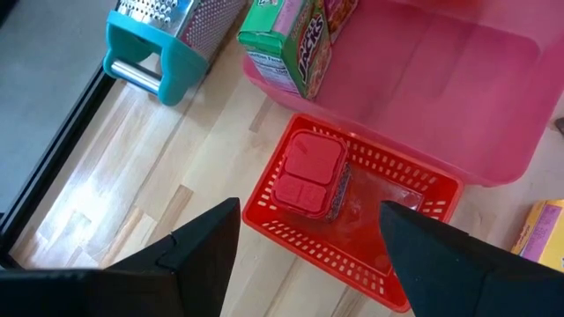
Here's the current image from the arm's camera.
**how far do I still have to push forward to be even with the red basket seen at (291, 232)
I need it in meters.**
Looks like 0.136 m.

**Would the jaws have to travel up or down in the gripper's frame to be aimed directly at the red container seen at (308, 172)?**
It's down.

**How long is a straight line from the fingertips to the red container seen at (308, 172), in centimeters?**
Looks like 11.2 cm.

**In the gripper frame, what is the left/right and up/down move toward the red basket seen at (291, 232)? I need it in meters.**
You'd move 0.004 m to the left and 0.102 m down.

